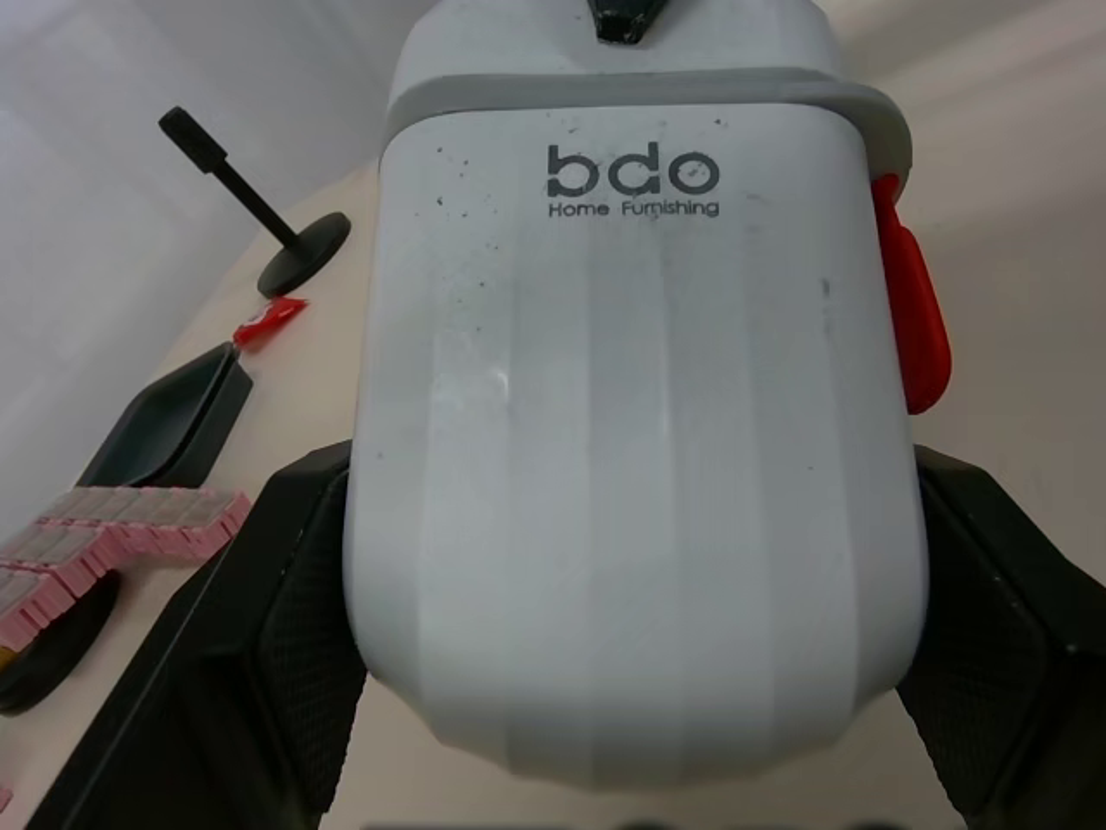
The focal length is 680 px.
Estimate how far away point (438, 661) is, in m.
0.064
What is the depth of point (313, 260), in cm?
54.6
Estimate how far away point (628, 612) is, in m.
0.061
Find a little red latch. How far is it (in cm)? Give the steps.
Position in the image: (916, 312)
Opposite edges: (895, 177), (933, 404)
Size in pixels = sqrt((933 - 895)^2 + (404 - 177)^2) = 230 px
True size ≈ 3.0 cm
Distance from the camera = focal length * true size / size in pixels = 680 * 3.0 / 230 = 8.9 cm
